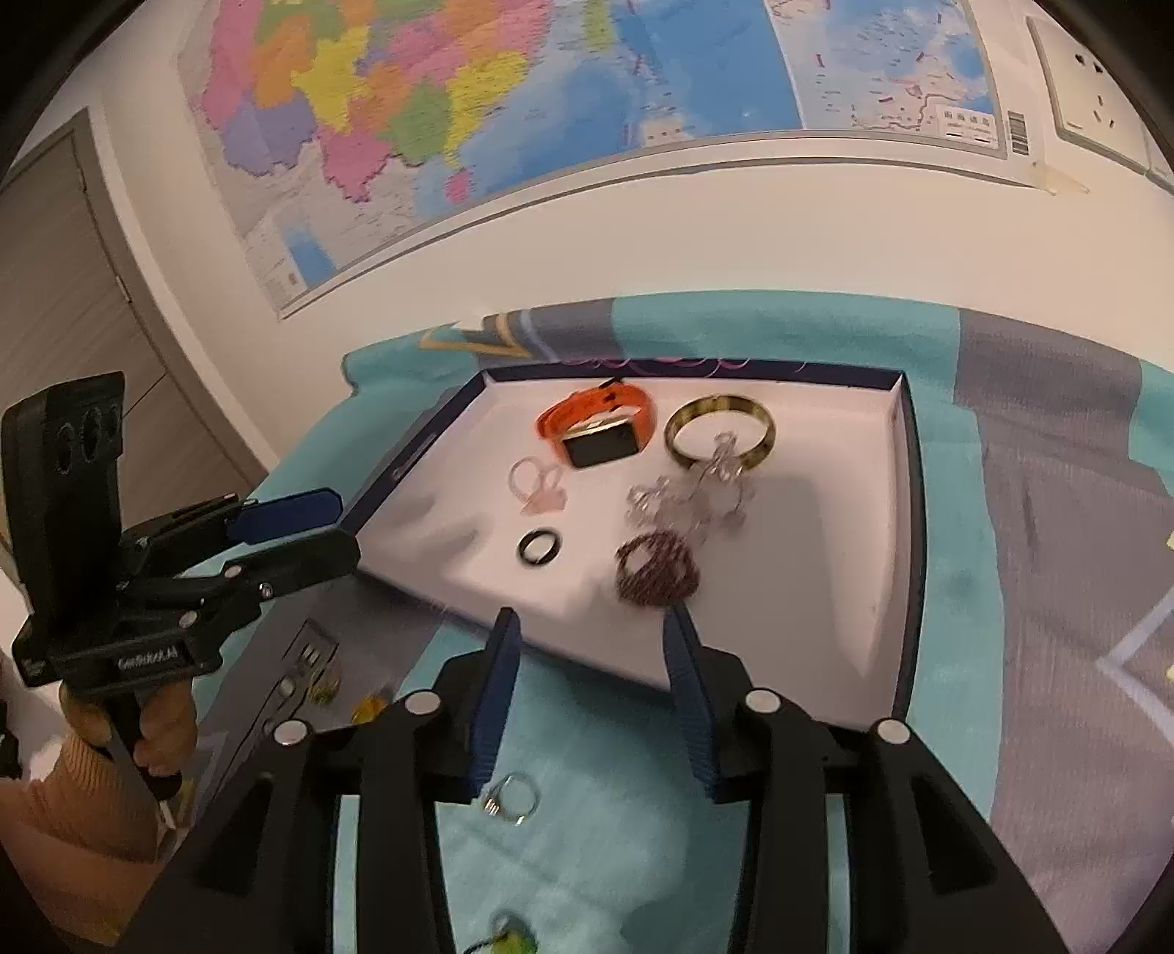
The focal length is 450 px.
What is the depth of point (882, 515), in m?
0.174
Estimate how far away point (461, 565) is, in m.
0.237
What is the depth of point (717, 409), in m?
0.256
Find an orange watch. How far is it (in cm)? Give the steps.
Pixel: (609, 422)
Edge pixels: (548, 441), (654, 407)
Apparent size = √((654 - 548)² + (441 - 407)²) = 111 px
Real size ≈ 6.3 cm
Depth = focal length · real size / apparent size = 450 · 6.3 / 111 = 25.5 cm
